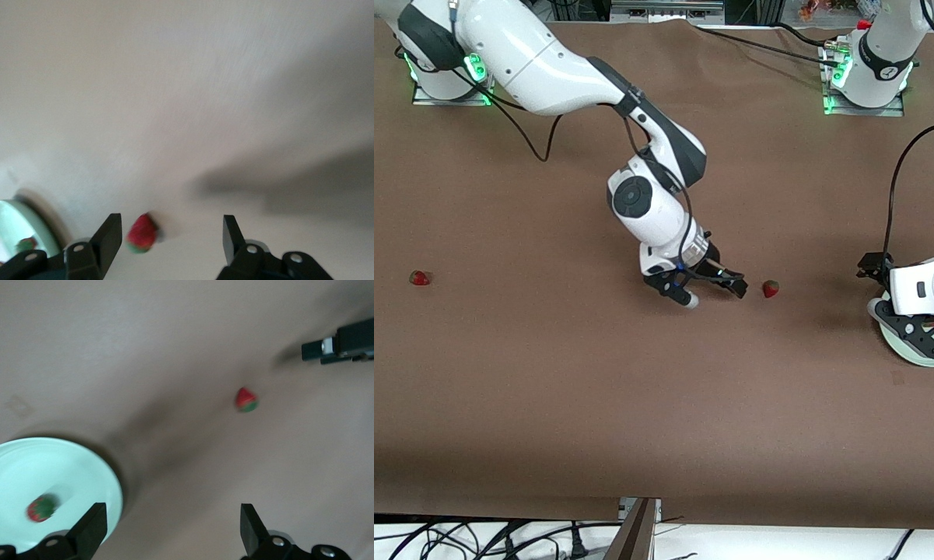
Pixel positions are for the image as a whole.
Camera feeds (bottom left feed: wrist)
[request] Are my finger tips less than 9 centimeters off from the mint-green plate at (64, 473)? Write 1 for yes and 0 for no.
[reply] 0
